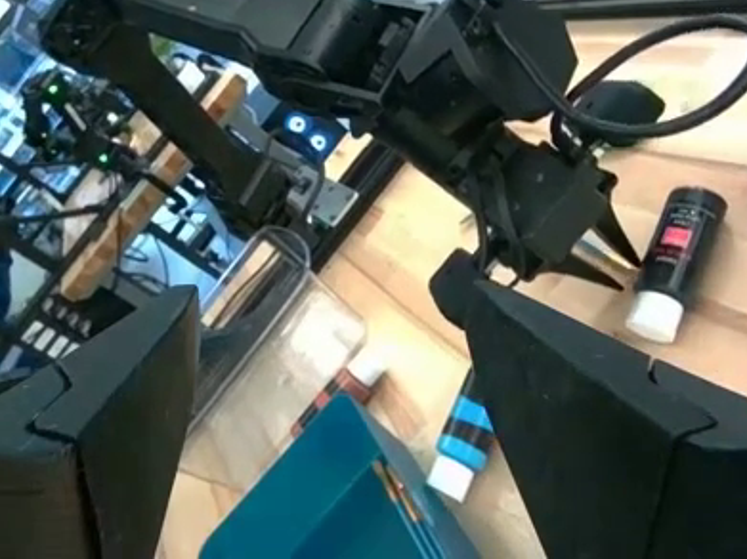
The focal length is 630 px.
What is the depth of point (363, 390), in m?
0.541
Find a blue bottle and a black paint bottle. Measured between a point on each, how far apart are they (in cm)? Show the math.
Blue bottle: pixel (467, 437), depth ≈ 41.3 cm
Black paint bottle: pixel (682, 241), depth ≈ 38.0 cm
Difference across the image ≈ 18.1 cm
Depth difference = 41.3 - 38.0 = 3.3 cm
Distance = √(difference across the image² + depth difference²) = √(18.1² + 3.3²) = 18.4 cm
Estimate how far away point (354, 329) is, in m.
0.623
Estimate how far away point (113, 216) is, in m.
1.747
